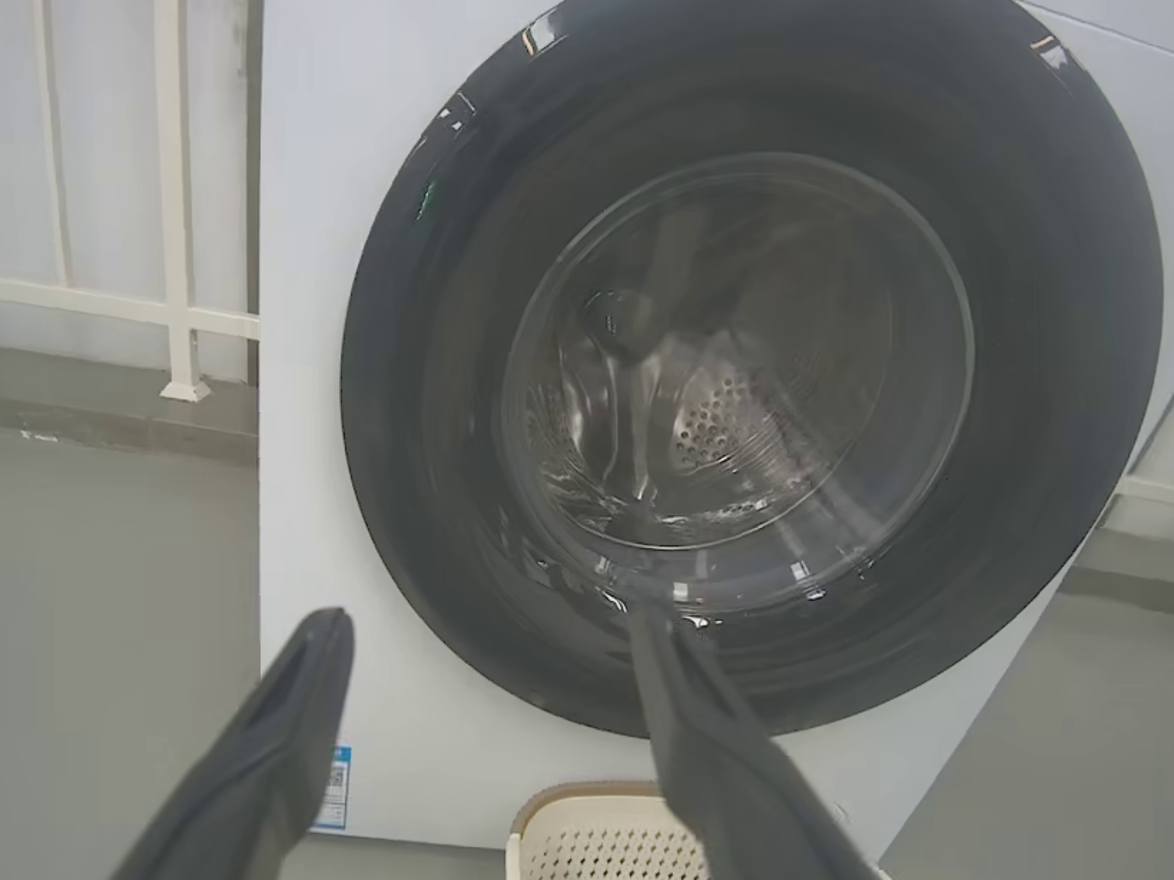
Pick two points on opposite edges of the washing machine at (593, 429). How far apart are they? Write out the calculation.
Actual span ~ 52.7 cm
Edges: (261, 429), (1148, 429)
Span in the image = 1148 - 261 = 887 px
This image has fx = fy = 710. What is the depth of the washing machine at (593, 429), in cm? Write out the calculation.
Distance = focal length * actual span / span in the image = 710 * 52.7 / 887 = 42.2 cm
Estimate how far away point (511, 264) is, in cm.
39.3
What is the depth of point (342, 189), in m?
0.371
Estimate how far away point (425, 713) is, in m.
0.545
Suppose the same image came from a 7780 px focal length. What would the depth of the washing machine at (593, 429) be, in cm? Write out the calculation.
Distance = focal length * actual span / span in the image = 7780 * 52.7 / 887 = 462.2 cm
